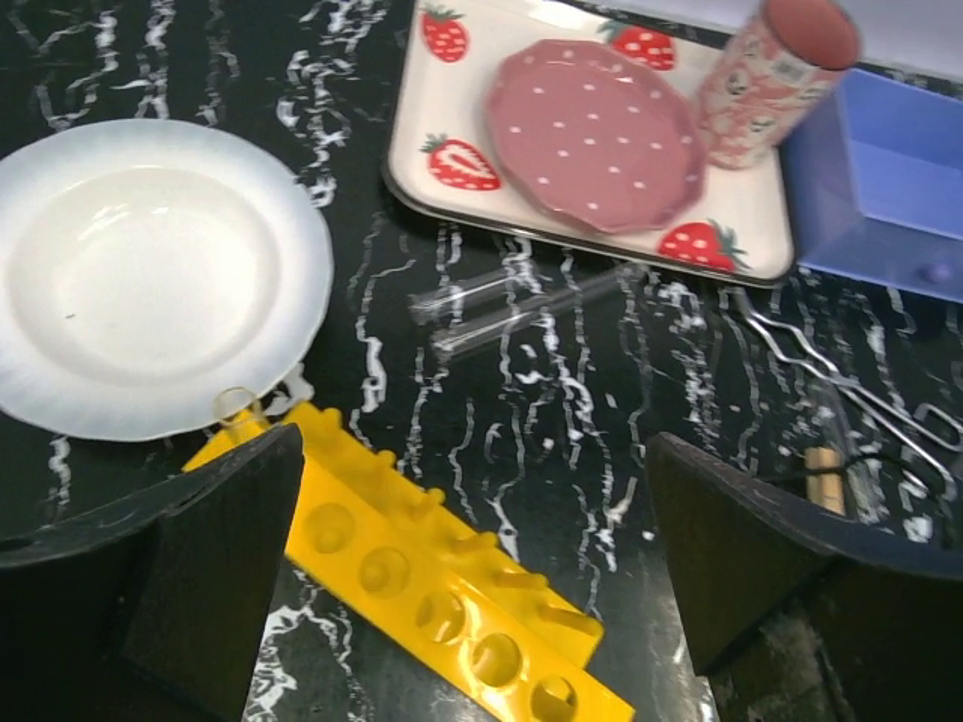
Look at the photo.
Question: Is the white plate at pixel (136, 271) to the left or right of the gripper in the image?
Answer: left

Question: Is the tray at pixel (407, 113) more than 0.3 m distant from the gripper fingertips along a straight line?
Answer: yep

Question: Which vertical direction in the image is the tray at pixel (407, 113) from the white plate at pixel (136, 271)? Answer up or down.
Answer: up

